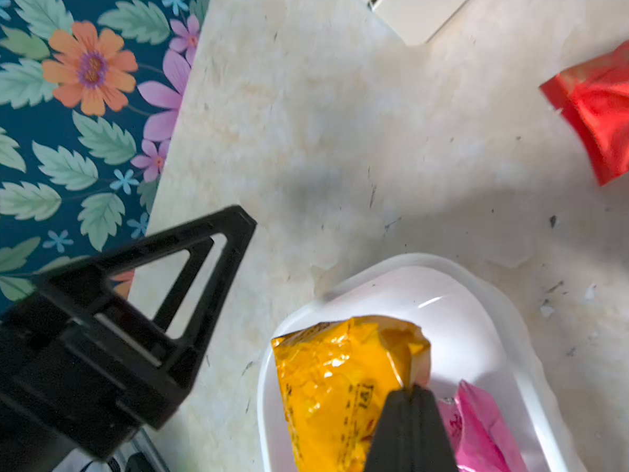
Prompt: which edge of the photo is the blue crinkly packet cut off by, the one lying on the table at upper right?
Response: That packet is red, not blue, and it's cut off by the right edge.

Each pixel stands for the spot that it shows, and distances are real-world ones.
Prompt: Compute the norm of the vector from pixel (216,413) to pixel (418,116). A rough figure will do.
Response: 307mm

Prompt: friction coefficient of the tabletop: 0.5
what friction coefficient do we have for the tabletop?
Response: The tabletop's friction coefficient is 0.5.

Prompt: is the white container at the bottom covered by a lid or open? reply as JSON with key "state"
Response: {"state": "open"}

Prompt: Give the 3D distance separating the orange-yellow tea bag at pixel (344,393) and pixel (586,358). A rough figure will do.
Response: 138mm

Prompt: Please report the distance between the lens and the orange-yellow tea bag at pixel (344,393). A rough figure will do.
Response: 103mm

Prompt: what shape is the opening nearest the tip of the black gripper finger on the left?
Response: It's roughly triangular.

